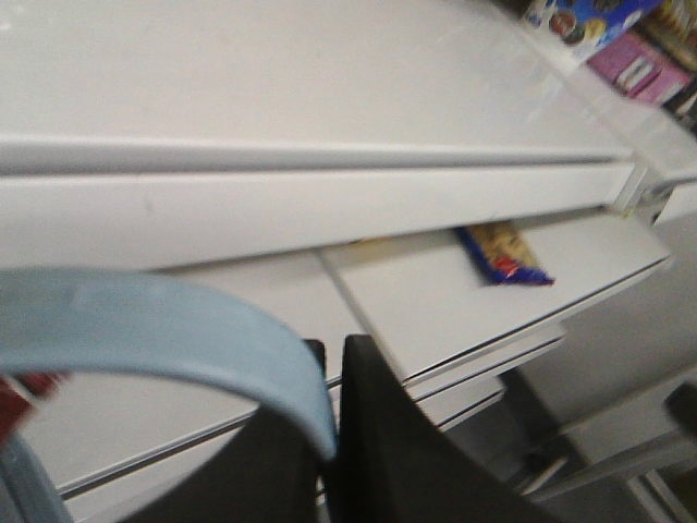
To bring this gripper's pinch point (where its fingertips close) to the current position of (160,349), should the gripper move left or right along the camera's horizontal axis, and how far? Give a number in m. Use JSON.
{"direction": "left", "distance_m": 0.025}

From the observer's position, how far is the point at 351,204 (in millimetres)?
196

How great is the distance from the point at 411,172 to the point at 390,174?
11 millimetres

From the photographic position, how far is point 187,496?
0.062m

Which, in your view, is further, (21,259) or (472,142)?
(472,142)

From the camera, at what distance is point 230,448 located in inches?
2.93

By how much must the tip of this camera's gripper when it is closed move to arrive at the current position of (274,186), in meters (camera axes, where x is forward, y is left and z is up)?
(0.045, 0.019, 0.047)

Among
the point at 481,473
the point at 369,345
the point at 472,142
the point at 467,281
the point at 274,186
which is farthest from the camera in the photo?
the point at 467,281

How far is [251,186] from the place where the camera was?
16.0 centimetres

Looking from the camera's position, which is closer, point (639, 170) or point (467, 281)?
point (639, 170)

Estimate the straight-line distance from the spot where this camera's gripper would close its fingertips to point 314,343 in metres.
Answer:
0.012

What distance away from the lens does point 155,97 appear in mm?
147

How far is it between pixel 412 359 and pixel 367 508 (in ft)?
1.696

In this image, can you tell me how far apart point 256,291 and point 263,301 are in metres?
0.012

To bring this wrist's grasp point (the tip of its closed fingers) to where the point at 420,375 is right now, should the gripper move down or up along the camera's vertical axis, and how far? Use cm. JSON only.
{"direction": "down", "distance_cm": 11.0}

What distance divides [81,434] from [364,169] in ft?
0.985

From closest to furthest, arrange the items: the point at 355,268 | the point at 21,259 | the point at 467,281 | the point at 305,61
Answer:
the point at 21,259
the point at 305,61
the point at 355,268
the point at 467,281

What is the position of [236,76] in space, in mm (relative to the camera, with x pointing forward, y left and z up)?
(173, 32, 53)

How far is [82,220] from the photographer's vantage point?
0.134m

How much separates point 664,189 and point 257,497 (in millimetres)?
394

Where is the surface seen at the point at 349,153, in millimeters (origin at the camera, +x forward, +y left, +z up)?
(183, -4, 30)

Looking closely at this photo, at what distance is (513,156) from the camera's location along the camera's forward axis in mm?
259

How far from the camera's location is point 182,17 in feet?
0.589

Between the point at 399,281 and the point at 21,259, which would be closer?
the point at 21,259

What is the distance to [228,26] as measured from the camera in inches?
7.53

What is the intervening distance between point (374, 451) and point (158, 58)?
0.131 m

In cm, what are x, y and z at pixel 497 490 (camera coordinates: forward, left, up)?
(6.4, -1.9, -3.0)
